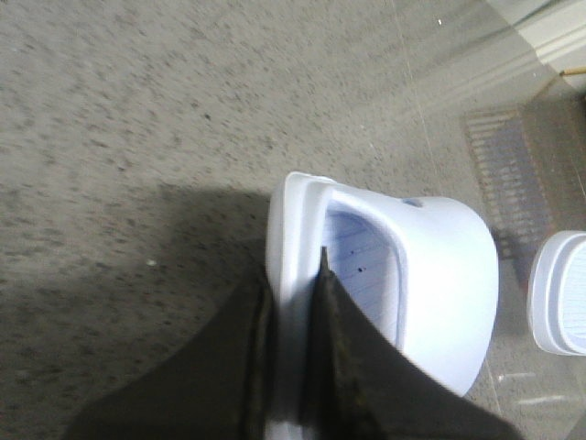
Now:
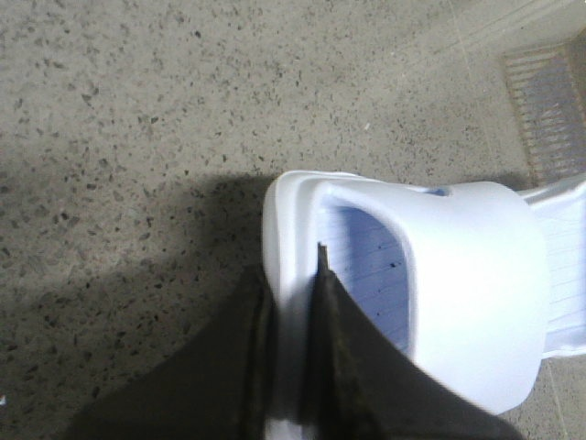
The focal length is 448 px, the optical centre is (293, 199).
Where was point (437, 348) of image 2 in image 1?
hidden
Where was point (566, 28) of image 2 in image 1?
[521, 93]
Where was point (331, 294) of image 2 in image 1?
on the gripper
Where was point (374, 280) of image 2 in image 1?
hidden
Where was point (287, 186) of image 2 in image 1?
moved
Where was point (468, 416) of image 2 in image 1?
on the gripper
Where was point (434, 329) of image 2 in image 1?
hidden
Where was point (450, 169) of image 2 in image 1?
hidden
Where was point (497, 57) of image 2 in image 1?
[458, 118]
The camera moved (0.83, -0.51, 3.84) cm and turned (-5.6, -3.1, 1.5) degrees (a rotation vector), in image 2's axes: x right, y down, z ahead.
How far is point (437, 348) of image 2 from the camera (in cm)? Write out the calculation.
In image 1: hidden, so can't triangulate
Depth ~ 15.9 cm
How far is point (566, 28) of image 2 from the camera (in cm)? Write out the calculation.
In image 1: (521, 93)
Lens distortion: small
Without the rotation = (521, 93) rotated by (5.6, 3.1, -1.5) degrees = (556, 35)
Parallax in x = 556 - 566 = -10 px
Pixels from centre = 556 - 293 = 263 px
Depth = (focal length * move right - pixels from centre * move ahead) / parallax = (448 * 0.83 - 263 * 3.84) / (-10) = (371.84 - 1009.92) / (-10) = -638.08 / (-10) = 63.8 cm
